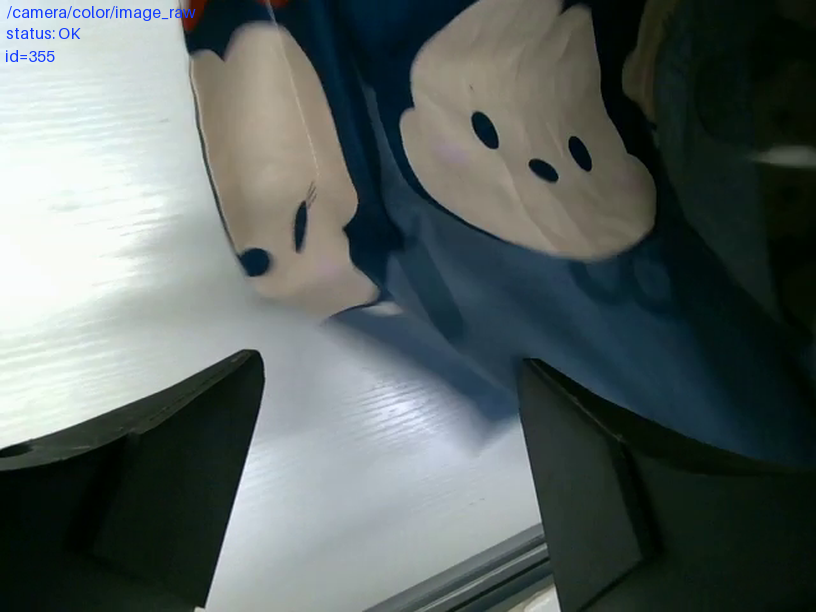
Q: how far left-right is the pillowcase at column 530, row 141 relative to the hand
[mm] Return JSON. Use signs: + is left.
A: {"left_mm": -67}
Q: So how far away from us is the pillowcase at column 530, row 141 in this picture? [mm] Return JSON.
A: {"answer_mm": 255}
